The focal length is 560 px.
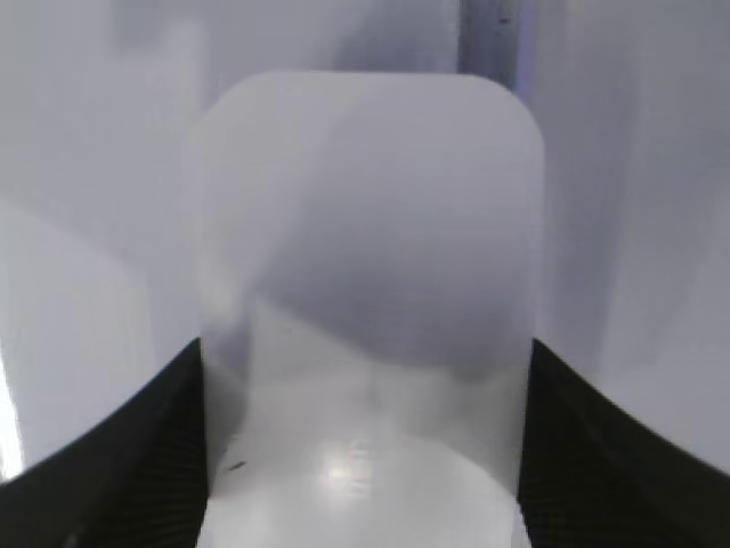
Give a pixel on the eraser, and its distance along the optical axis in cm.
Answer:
(365, 263), 10.1 cm

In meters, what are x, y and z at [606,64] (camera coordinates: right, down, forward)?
(0.060, -0.048, 0.143)

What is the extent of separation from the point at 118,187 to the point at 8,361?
0.059m

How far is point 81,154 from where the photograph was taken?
0.460 ft

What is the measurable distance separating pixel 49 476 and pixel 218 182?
0.051 meters

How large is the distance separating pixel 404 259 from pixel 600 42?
0.085 m

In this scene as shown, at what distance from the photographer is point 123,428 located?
0.271 feet

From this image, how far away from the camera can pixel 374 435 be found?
0.107 m

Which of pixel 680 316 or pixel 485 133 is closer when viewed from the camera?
pixel 485 133

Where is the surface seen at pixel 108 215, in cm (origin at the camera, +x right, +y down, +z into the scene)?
(-6.6, -1.0, 14.5)

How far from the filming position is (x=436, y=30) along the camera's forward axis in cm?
13.6

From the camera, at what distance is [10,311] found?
150mm

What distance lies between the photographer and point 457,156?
0.326ft

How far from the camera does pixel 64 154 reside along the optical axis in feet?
0.460

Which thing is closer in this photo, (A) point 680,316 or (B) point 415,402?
(B) point 415,402

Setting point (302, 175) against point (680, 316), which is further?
point (680, 316)

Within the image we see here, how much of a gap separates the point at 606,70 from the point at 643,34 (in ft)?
0.040

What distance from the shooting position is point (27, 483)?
69 millimetres
